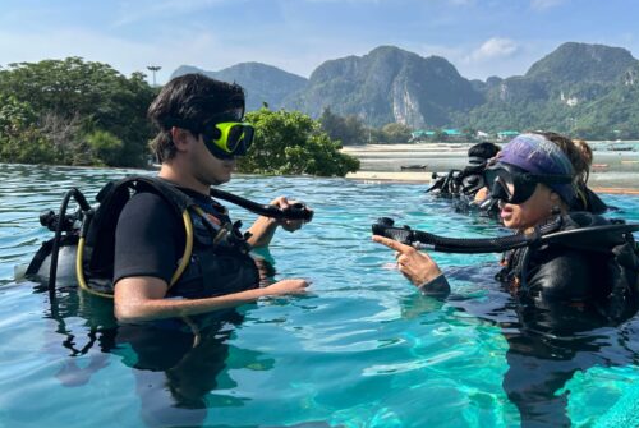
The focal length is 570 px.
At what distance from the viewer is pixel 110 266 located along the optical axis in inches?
148

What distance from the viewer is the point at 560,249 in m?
3.52

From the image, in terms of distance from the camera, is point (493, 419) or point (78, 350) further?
point (78, 350)

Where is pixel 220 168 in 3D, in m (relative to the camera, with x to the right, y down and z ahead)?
(-0.63, -0.29, 3.65)

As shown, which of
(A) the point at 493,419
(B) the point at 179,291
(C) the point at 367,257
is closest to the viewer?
(A) the point at 493,419

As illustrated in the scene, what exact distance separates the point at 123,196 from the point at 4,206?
9.29 metres

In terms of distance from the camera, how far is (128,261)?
2992mm

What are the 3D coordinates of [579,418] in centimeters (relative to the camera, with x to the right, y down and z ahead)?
(126, 99, 271)

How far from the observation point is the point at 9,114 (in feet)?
110

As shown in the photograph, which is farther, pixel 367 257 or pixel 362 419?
pixel 367 257

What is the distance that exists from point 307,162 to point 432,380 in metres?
25.2

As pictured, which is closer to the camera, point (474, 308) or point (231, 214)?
point (474, 308)

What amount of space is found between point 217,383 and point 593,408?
195cm

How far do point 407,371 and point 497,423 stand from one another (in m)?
0.74

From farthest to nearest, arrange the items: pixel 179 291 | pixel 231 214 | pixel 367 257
pixel 231 214 → pixel 367 257 → pixel 179 291

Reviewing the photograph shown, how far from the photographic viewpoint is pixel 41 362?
11.4ft

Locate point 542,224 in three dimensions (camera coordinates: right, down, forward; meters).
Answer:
(1.49, 0.07, 3.74)

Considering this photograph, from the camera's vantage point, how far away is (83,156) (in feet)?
107

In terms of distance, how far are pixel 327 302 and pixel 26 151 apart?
92.7 ft

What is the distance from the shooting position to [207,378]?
3.09m

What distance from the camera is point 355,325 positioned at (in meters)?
4.25

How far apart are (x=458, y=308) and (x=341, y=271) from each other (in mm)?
1894

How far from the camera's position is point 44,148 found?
29488 millimetres
